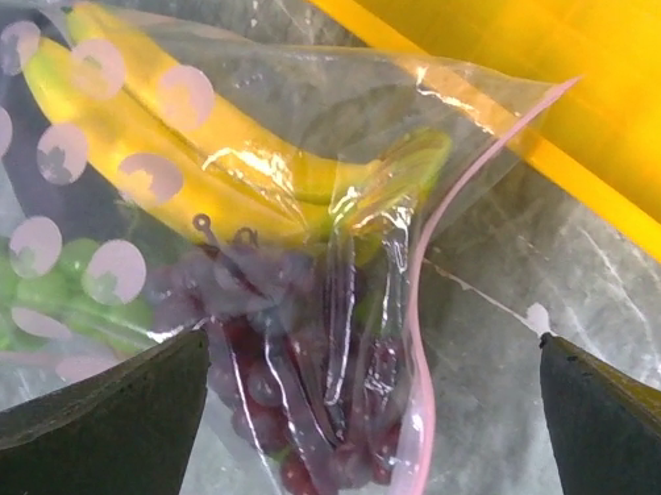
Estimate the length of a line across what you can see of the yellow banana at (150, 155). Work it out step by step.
Real span ≈ 13.7 cm
Edges: (25, 78), (296, 245)
Span in pixels = √((296 - 25)² + (245 - 78)²) = 318 px
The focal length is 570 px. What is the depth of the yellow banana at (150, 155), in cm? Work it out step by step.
Depth = focal length · real span / span in pixels = 570 · 13.7 / 318 = 24.6 cm
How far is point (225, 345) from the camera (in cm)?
22.4
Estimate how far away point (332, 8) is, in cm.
26.2
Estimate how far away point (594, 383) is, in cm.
11.0
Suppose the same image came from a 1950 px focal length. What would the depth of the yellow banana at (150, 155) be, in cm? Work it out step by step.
Depth = focal length · real span / span in pixels = 1950 · 13.7 / 318 = 84.0 cm
